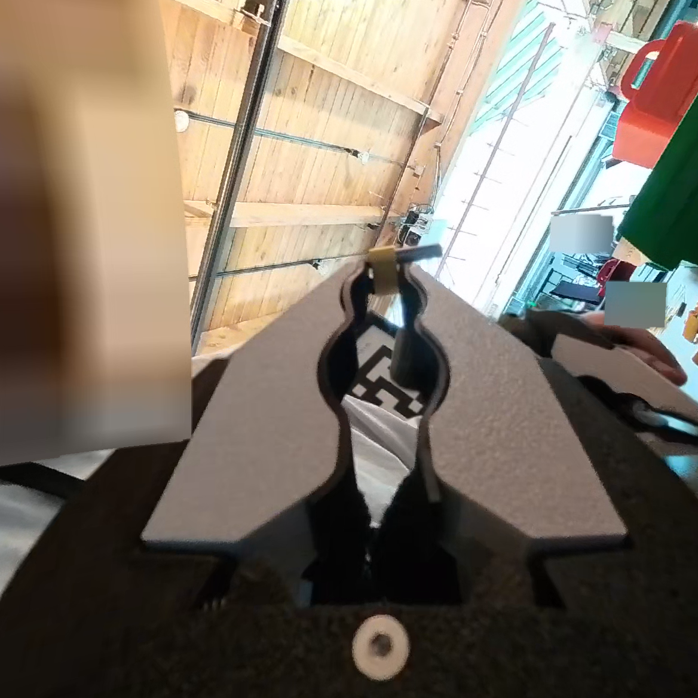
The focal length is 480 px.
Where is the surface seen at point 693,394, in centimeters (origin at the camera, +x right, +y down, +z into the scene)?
(23.0, 2.9, 30.3)

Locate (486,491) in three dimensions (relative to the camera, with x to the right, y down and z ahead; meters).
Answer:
(0.020, 0.020, 0.070)

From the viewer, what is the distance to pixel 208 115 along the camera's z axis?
126.14 inches

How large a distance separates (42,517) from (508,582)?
0.313 m

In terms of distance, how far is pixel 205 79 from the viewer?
10.008 feet

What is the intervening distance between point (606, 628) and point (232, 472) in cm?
5.2

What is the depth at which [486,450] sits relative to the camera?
7.6 cm

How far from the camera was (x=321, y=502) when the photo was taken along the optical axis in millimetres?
72

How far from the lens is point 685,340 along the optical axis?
412 millimetres

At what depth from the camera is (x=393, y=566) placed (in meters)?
0.208

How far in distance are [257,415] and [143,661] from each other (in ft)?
0.126

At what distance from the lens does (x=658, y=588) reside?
0.189ft

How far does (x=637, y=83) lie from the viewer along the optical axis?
1229mm

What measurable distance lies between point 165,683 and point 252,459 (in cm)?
3.1

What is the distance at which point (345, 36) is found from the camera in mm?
3771

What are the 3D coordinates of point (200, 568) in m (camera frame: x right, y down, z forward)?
(-0.018, 0.027, 0.065)
